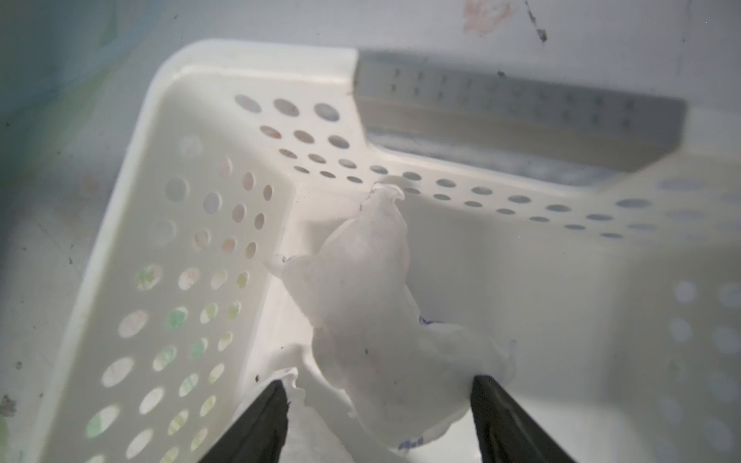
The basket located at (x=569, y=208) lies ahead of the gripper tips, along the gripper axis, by 0.040 m.
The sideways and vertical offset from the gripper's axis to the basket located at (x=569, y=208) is 0.080 m to the right and 0.051 m up.
